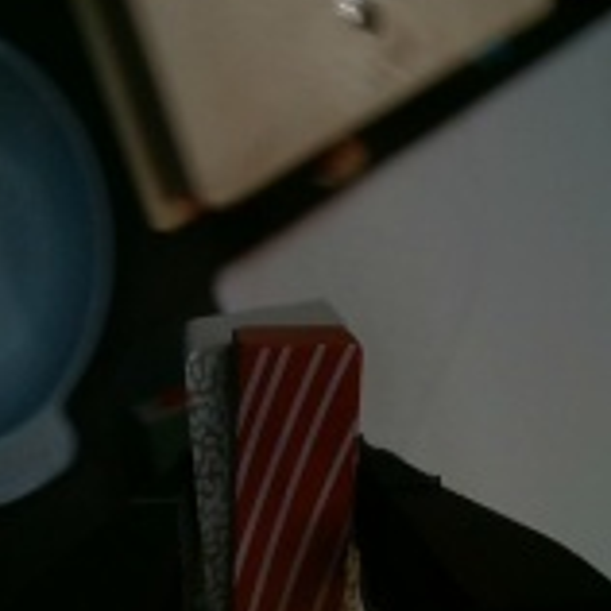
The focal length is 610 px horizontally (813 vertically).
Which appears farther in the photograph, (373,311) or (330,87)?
(373,311)

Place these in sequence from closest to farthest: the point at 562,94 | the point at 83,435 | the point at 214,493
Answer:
1. the point at 214,493
2. the point at 83,435
3. the point at 562,94

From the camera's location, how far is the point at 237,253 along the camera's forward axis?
0.990 ft

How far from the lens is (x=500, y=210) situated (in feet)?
1.185

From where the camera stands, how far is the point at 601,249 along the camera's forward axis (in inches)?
15.37

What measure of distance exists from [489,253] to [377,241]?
7.1 centimetres

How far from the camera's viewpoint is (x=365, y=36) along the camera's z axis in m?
0.193

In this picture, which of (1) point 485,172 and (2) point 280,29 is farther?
(1) point 485,172

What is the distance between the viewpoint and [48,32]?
0.267m

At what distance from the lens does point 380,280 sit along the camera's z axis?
33.2cm

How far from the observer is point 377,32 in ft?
0.640

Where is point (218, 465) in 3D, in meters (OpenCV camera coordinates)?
(-0.017, 0.023, 0.114)

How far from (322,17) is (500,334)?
0.220 m

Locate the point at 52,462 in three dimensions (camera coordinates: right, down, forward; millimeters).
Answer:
(-117, 54, 266)

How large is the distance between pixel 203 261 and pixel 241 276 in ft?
0.067

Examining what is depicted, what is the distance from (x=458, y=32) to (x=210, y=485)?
0.483 feet

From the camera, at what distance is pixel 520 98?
36.4 cm

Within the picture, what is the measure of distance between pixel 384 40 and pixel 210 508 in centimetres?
12.9

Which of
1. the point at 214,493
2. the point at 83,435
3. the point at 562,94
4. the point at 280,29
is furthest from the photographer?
the point at 562,94

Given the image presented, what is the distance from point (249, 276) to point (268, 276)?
1.0 cm

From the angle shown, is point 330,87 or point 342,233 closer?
point 330,87

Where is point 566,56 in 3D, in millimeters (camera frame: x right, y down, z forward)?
(149, -107, 375)

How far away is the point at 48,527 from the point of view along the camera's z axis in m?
0.265
